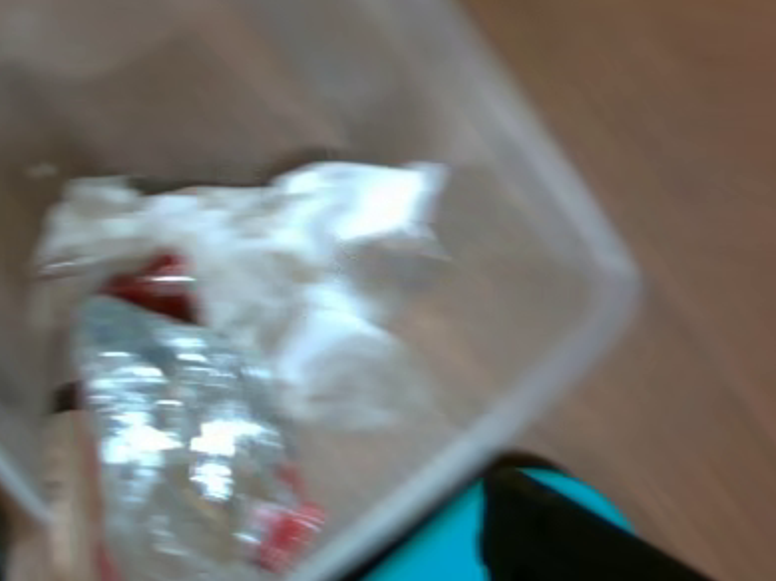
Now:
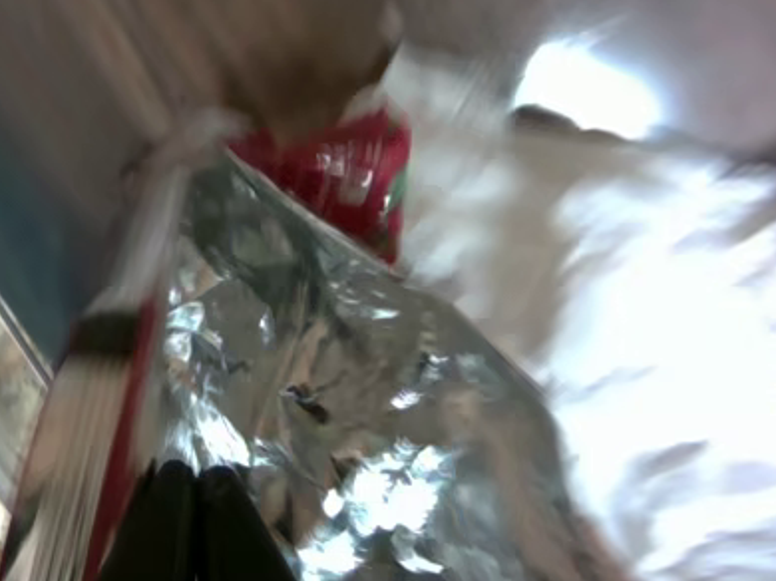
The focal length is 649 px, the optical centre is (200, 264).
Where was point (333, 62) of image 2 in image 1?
[19, 196]
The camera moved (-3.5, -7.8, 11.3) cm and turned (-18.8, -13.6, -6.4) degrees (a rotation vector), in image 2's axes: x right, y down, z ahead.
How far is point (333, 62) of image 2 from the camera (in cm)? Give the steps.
Same point in image 1: (19, 196)
Lens distortion: small
With the camera's turn undone = (19, 196) rotated by (18.8, 13.6, 6.4) degrees = (191, -42)
Shift in x = 191 - 333 = -142 px
Pixels from centre = 191 - 200 = -9 px
Depth = (focal length * move right - pixels from centre * move ahead) / shift = (649 * (-3.5) - (-9) * 11.3) / (-142) = (-2271.5 - (-101.7)) / (-142) = -2169.8 / (-142) = 15.3 cm
